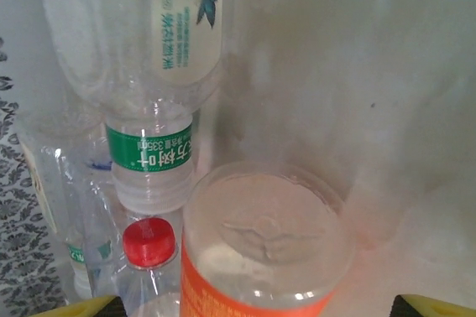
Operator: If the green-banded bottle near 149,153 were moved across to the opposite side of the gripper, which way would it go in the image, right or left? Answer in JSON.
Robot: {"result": "right"}
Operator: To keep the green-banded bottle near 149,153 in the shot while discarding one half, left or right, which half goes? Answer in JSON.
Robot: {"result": "right"}
